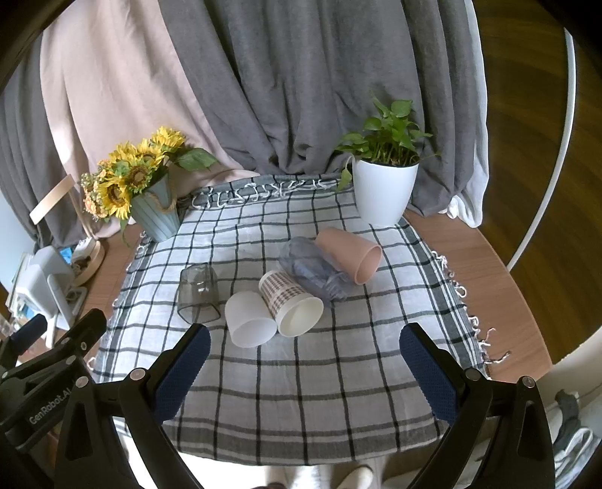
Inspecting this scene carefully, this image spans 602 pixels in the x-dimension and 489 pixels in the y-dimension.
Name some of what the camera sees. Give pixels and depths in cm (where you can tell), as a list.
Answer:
- white cup [248, 320]: 28.9 cm
- checked cloth [301, 376]: 28.9 cm
- bluish ribbed cup [312, 269]: 34.9 cm
- smoky clear cup [198, 294]
- pink cup [350, 255]: 35.7 cm
- white pot [384, 192]: 41.8 cm

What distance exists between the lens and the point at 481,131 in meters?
0.345

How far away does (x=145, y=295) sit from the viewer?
1.322 feet

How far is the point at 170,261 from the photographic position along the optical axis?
0.470 metres

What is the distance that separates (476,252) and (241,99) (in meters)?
0.625

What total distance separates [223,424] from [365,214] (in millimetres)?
477

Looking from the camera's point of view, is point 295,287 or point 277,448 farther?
point 295,287

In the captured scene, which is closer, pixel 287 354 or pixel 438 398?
pixel 438 398

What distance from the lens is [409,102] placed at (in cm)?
36.0

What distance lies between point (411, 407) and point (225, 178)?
67.3 cm

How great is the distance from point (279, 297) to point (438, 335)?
253 millimetres

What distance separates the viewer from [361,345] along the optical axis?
1.028 feet

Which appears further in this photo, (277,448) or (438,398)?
(277,448)

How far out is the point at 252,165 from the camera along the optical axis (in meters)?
0.624

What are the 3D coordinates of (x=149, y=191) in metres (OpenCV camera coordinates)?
(-0.341, -0.149, 0.414)

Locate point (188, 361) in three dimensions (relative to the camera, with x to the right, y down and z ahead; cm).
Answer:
(-4.8, 4.3, 8.1)

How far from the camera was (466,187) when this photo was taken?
45.7 cm

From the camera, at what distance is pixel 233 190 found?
0.602 m
